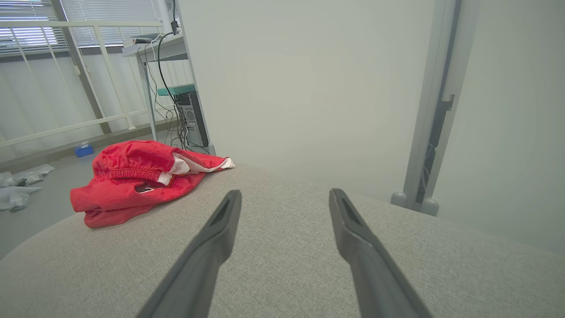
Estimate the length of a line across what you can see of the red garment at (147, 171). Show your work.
Physical size ≈ 12.0 cm
Endpoints: (133, 141), (161, 202)
Size in the image = √((161 − 133)² + (202 − 141)²) = 67 px
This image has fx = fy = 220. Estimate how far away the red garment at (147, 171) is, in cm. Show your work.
Depth = focal length × physical size / size in the image = 220 × 12.0 / 67 = 39.4 cm
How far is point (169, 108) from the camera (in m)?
2.15
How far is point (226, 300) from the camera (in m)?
0.21
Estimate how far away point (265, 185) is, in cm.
44.1
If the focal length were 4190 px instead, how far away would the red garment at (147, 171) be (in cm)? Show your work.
Depth = focal length × physical size / size in the image = 4190 × 12.0 / 67 = 750.4 cm
